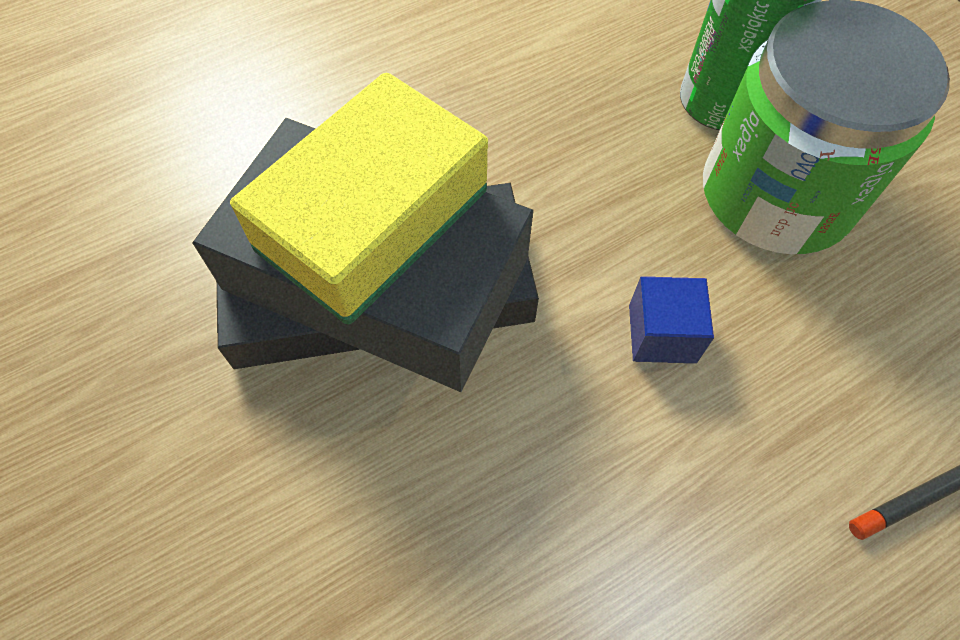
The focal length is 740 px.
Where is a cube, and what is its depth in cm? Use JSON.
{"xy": [670, 320], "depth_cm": 35.2}
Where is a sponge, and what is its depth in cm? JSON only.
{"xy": [364, 195], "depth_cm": 29.1}
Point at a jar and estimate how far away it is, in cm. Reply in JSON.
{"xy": [823, 124], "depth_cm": 32.2}
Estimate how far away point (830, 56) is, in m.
0.335
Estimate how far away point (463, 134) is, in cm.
30.5
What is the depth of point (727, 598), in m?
0.326
